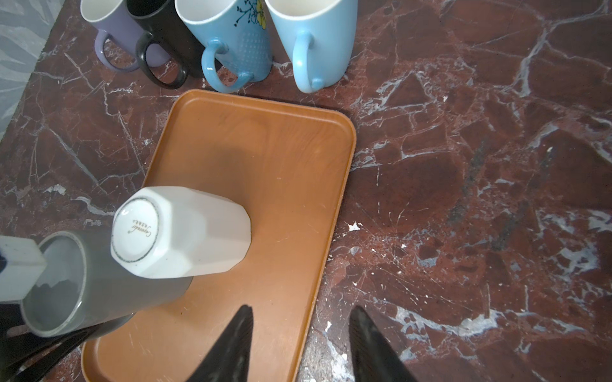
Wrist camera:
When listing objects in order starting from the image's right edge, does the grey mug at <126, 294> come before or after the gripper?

After.

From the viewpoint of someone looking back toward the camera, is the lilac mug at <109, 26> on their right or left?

Right.

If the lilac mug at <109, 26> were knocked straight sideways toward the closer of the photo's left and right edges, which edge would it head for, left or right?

Left.

